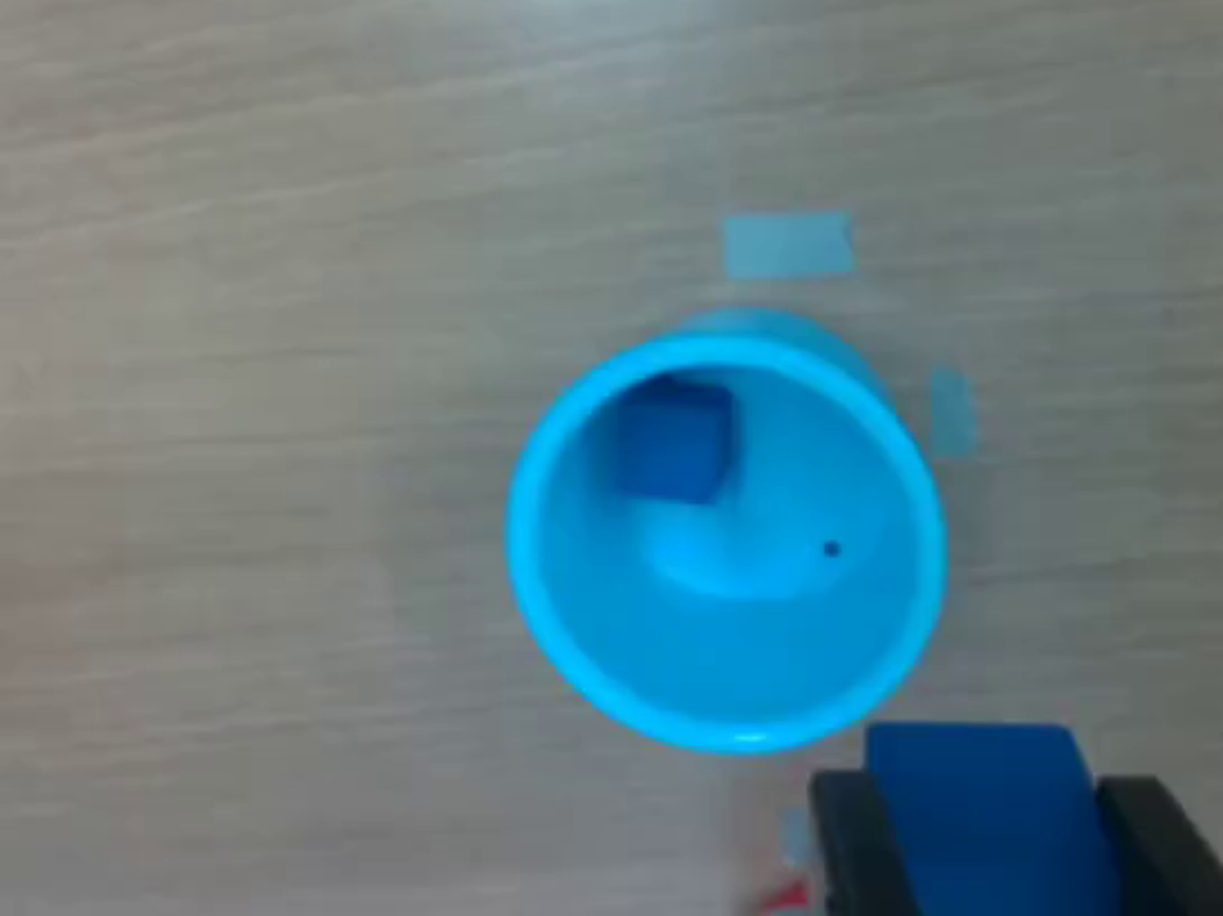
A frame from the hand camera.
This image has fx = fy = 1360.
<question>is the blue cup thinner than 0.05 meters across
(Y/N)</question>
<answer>N</answer>
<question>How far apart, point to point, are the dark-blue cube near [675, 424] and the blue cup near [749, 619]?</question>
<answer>0.060 meters</answer>
